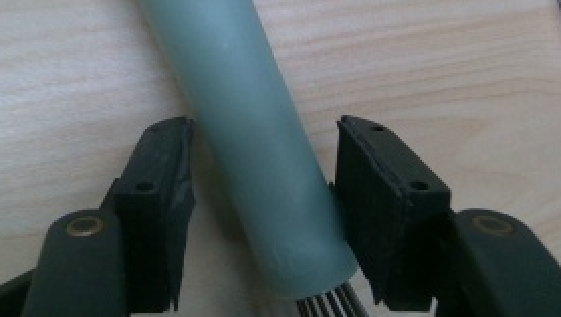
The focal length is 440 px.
(1) Please tell me the depth of the whisk handle at pixel x=239, y=95 as seen from the camera.
Solution: About 8.4 cm.
(2) Checking: how far is the point at x=49, y=223 from my camera right now?
Solution: About 10.0 cm.
(3) Estimate how far from the lens the point at x=430, y=97 is.
Solution: About 14.0 cm.
